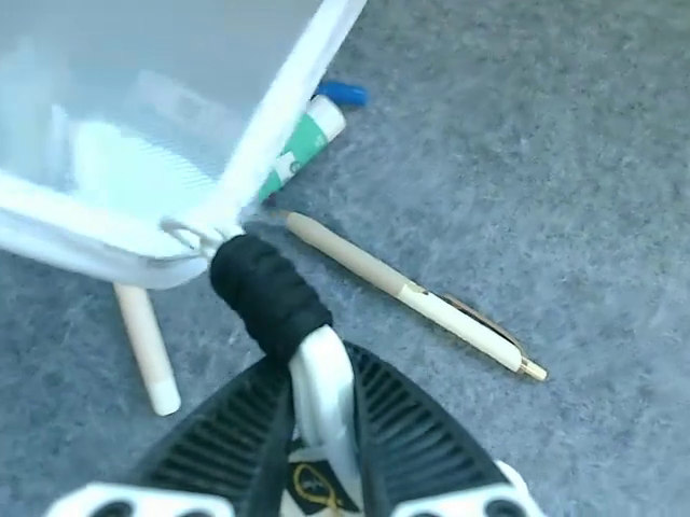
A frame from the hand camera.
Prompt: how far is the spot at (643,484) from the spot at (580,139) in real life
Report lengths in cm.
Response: Somewhere around 17.4 centimetres.

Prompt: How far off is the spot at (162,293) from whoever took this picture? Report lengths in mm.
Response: That's 231 millimetres.

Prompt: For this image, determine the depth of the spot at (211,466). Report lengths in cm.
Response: 8.4 centimetres or so.

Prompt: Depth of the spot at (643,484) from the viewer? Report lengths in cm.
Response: Somewhere near 23.3 centimetres.

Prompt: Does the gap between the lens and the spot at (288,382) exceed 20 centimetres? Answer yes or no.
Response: No

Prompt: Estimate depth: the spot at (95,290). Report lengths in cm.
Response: About 23.0 centimetres from the camera.

